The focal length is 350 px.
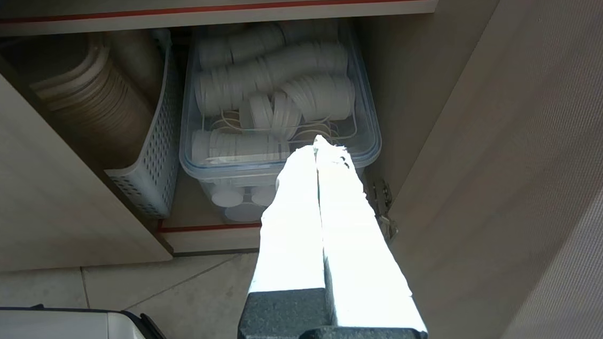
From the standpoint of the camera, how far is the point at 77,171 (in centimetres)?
38.4

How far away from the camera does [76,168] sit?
1.245ft

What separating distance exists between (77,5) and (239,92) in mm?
279

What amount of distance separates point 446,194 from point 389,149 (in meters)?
0.178

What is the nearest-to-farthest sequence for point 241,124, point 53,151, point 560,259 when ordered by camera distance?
point 560,259
point 53,151
point 241,124

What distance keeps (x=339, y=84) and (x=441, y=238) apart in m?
0.311

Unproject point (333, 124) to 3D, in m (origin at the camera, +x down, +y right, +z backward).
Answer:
(-0.082, 0.057, -0.625)

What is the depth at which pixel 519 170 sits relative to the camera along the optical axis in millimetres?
272

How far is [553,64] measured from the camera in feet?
0.735

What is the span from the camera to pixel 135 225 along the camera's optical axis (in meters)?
0.518

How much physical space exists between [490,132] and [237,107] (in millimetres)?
423

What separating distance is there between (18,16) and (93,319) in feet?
1.221

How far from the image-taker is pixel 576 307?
238 millimetres

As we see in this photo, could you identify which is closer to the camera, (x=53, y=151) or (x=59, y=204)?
(x=53, y=151)

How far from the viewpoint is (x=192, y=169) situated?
495mm

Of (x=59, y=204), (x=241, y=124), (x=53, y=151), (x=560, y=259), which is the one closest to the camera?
(x=560, y=259)

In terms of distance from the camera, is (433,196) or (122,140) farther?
(122,140)

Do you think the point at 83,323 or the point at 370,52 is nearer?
the point at 83,323

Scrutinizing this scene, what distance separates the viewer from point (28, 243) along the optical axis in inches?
21.17

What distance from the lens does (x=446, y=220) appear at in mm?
401

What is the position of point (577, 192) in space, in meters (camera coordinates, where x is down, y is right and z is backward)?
(0.015, 0.176, -0.223)

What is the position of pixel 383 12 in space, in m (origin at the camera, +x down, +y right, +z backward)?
(-0.175, 0.090, -0.385)

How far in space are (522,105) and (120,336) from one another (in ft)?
1.651
